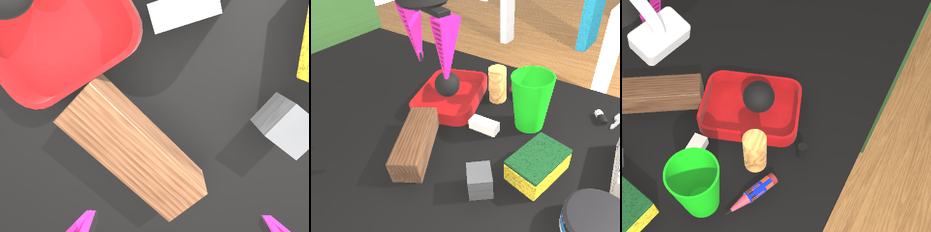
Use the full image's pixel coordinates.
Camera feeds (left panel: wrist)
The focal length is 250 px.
Q1. Does the spot at (254, 194) or the block at (133, 148) sit farther from the camera?
A1. spot at (254, 194)

Q2. Distance from the block at (133, 148) to the tray at (57, 39)? Measure in millimeters. Number only.
A2. 120

Q3. distance from camera to the tray at (57, 39)? Measure in millimeters. Number only.
A3. 230

Q4. How far is the spot at (276, 162) from where the picture was taken? Measure in millimeters. Number only.
A4. 261

